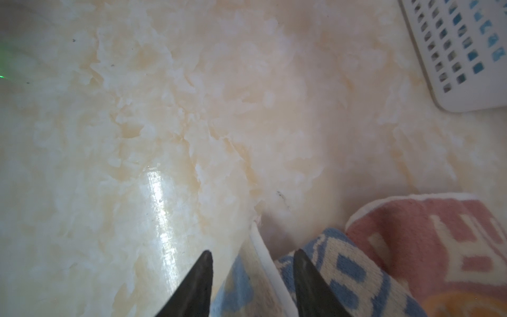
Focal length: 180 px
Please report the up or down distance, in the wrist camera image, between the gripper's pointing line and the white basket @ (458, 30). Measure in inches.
up by 4.4
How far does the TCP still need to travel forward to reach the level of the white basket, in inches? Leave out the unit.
4.5
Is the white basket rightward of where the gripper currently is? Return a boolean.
true
